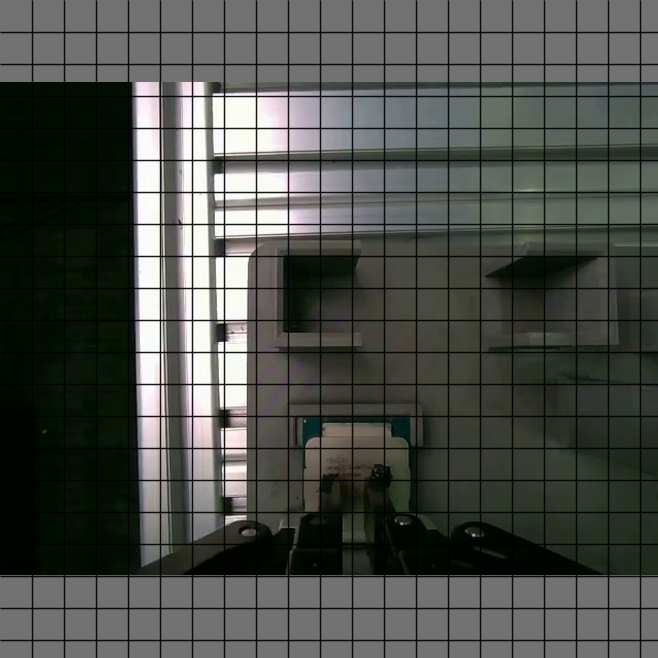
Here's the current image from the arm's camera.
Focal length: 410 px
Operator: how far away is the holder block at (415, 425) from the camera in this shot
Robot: roughly 6.7 inches
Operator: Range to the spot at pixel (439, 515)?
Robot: roughly 7.1 inches
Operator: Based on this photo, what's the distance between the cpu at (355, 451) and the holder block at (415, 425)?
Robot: roughly 1.1 inches
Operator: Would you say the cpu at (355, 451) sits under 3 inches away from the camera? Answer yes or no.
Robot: no
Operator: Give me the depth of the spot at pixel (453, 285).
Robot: roughly 7.3 inches
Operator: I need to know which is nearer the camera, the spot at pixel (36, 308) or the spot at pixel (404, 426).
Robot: the spot at pixel (404, 426)
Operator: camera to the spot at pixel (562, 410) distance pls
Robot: roughly 7.2 inches
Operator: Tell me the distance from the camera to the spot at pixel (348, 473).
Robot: roughly 6.5 inches
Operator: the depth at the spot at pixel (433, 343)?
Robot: roughly 7.3 inches
